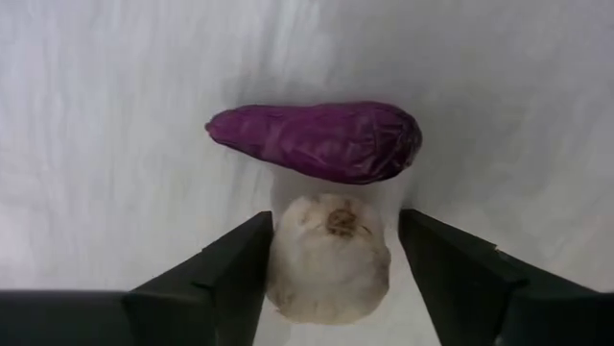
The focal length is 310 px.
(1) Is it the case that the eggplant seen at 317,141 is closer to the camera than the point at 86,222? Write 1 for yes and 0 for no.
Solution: 1
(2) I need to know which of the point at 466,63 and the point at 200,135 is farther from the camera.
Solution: Out of the point at 466,63 and the point at 200,135, the one further from the camera is the point at 200,135.
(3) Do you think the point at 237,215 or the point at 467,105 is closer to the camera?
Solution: Between the point at 237,215 and the point at 467,105, the one closer to the camera is the point at 467,105.
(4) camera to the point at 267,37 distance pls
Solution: The depth of the point at 267,37 is 88 mm.
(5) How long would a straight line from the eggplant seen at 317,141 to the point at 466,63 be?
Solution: A string stretched from the eggplant seen at 317,141 to the point at 466,63 would measure 46 mm.
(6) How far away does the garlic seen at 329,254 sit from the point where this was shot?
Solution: The garlic seen at 329,254 appears at a camera distance of 81 mm.
